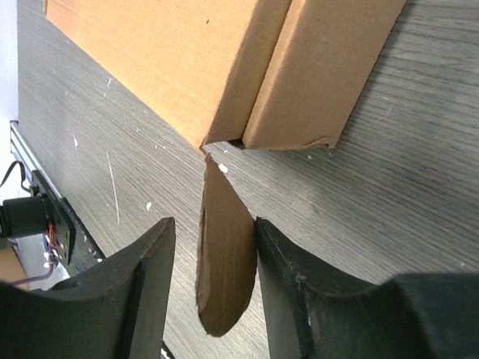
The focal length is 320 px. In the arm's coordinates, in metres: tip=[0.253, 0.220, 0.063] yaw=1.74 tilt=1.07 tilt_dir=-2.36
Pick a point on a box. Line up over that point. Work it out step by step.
Box: pixel (263, 67)
Spot straight below the gripper: (278, 210)
Gap right in the picture ≈ 0.042 m, ignoring height (the point only appears left of the landing spot because of the viewpoint)
Gap up in the picture ≈ 0.060 m
Picture right, in the arm's axes = (cos(yaw), sin(yaw)) = (cos(1.74), sin(1.74)) = (-0.168, 0.986)
Picture up, in the arm's axes = (-sin(yaw), cos(yaw)) = (-0.986, -0.168)
Move = gap right × picture right + gap up × picture up = 0.042 × (-0.168, 0.986) + 0.060 × (-0.986, -0.168) = (-0.066, 0.031) m
Target = tip + move = (0.253, 0.220) + (-0.066, 0.031) = (0.187, 0.251) m
Length of the move = √((-0.066)² + 0.031²) = 0.073 m
Lined up before moving (within 0.02 m)? 0.073 ≥ 0.02, so no
